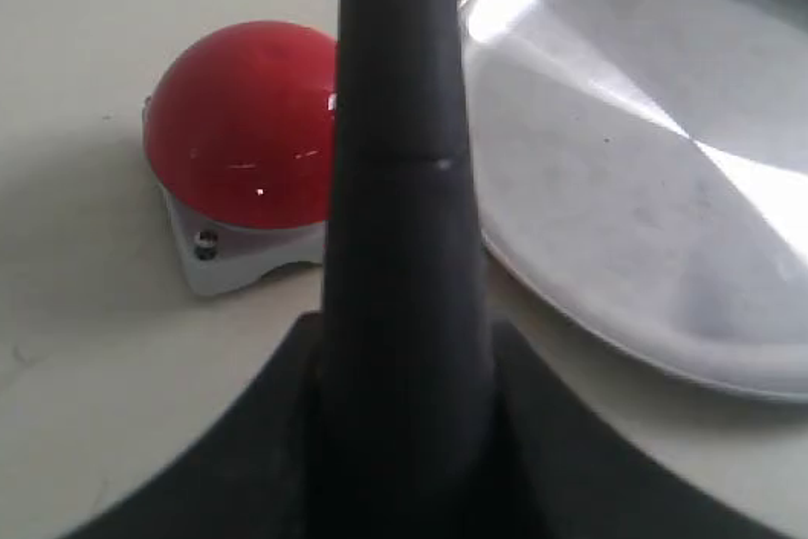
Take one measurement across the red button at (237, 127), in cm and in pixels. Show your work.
Physical size ≈ 10.1 cm
Edge pixels: (232, 290), (241, 23)
Apparent size = √((241 − 232)² + (290 − 23)²) = 267 px
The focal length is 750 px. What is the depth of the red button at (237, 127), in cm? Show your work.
Distance = focal length × physical size ÷ apparent size = 750 × 10.1 ÷ 267 = 28.4 cm
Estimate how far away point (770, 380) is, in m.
0.285
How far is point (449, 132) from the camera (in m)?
0.095
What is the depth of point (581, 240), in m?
0.320
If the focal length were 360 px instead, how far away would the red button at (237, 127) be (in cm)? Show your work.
Distance = focal length × physical size ÷ apparent size = 360 × 10.1 ÷ 267 = 13.6 cm
